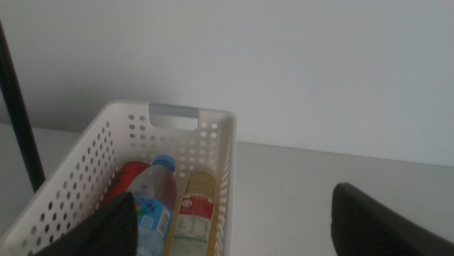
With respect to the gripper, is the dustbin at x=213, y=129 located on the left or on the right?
left
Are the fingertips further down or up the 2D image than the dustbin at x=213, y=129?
down
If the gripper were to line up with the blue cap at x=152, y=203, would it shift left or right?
left
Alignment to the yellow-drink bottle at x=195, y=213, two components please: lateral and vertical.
left: 4.3 cm, down: 16.7 cm
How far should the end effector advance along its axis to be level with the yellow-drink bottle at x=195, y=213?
~23.1 cm
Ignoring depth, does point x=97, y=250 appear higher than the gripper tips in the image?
no
